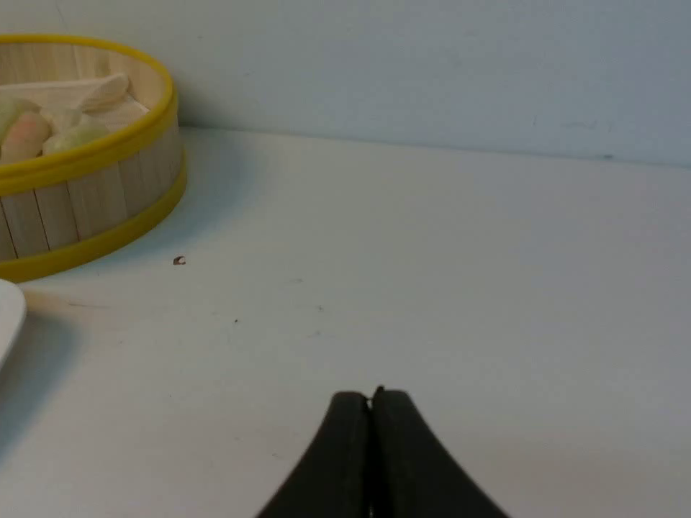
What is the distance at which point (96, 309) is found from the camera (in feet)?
1.200

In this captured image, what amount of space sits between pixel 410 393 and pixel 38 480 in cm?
16.7

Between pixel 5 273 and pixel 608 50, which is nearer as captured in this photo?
pixel 5 273

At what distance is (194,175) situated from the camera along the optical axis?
1.671ft

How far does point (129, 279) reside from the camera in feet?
1.279

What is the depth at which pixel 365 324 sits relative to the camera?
362 mm

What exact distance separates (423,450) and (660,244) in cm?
40.7

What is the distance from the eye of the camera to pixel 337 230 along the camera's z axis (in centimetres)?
44.5

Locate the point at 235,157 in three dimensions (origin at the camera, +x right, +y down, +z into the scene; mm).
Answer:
(-91, -84, 540)

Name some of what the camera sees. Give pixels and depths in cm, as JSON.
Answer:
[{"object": "basket", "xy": [32, 209], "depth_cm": 36.7}]

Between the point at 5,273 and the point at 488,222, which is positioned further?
the point at 488,222

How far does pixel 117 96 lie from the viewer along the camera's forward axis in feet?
1.733

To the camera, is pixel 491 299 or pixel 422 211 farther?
pixel 422 211

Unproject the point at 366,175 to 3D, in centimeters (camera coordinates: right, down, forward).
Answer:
(1.7, -6.6, 51.8)

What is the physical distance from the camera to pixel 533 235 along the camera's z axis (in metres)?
0.447

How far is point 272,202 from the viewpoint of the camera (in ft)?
1.564

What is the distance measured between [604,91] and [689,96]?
64mm

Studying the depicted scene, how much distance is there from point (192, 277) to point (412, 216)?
0.162m
